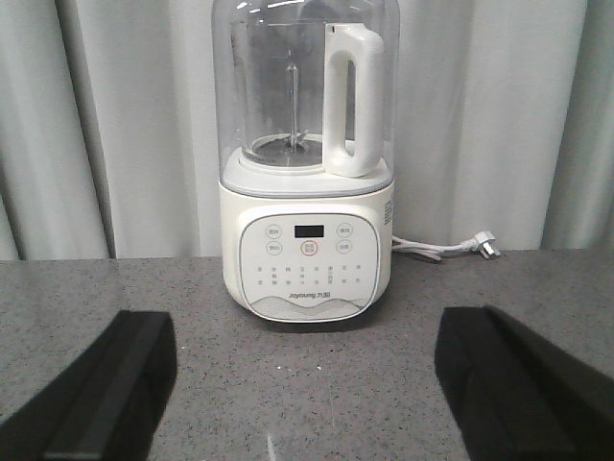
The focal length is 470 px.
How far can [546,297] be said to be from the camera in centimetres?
60.3

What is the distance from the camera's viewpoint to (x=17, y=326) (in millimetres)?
563

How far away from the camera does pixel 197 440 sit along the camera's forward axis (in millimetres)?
413

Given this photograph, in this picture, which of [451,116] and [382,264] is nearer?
[382,264]

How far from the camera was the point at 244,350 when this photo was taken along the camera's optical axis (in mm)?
517

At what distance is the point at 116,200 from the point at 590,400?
0.671 meters

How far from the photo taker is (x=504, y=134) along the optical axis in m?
0.652

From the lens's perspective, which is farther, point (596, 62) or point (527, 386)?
point (596, 62)

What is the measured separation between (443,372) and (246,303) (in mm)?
432

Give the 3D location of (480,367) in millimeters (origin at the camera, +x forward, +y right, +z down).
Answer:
(85, 31, 27)

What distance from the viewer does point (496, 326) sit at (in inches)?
3.81

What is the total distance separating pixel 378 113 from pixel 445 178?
24.3cm

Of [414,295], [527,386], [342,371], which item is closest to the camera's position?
[527,386]

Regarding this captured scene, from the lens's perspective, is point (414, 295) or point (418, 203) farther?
point (418, 203)

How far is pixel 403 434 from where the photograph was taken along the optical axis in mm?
415

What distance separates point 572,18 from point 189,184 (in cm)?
53.5

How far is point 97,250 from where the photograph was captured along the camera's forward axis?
2.303 feet

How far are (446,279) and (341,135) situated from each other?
26.2 cm

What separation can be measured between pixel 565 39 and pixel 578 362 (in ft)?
2.053

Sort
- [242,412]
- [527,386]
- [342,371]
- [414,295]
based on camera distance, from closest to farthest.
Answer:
1. [527,386]
2. [242,412]
3. [342,371]
4. [414,295]

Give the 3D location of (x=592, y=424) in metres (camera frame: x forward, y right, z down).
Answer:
(0.068, 0.040, 0.030)

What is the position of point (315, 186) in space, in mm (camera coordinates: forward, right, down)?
(487, 8, -30)

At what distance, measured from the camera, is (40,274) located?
2.192 ft
